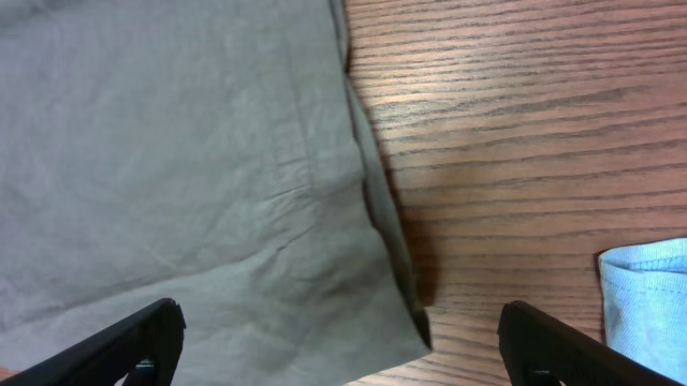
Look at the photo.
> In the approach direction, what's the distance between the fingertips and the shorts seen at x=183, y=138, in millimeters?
about 147 mm
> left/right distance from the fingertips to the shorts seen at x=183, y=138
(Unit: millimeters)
left: 103 mm
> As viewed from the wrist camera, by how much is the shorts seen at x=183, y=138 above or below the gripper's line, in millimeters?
up: 9 mm
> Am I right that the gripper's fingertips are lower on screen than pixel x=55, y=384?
no
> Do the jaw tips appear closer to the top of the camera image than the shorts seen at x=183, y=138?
no
